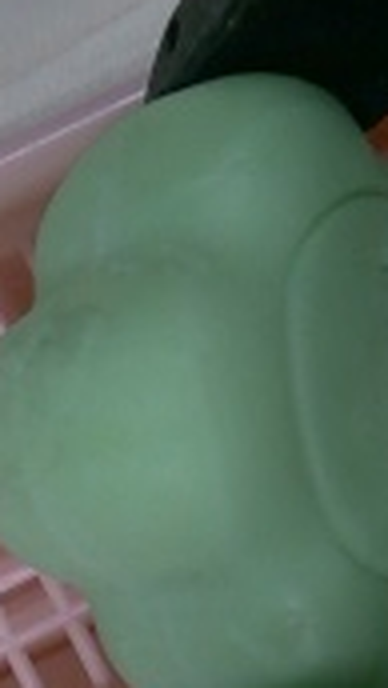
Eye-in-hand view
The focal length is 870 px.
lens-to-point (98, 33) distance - 15.5 centimeters.
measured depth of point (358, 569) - 6.9 centimeters.
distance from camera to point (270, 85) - 8.5 centimeters.
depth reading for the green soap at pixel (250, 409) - 6.6 centimeters.
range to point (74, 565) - 7.2 centimeters.
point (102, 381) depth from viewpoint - 6.7 centimeters.
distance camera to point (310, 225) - 7.4 centimeters.
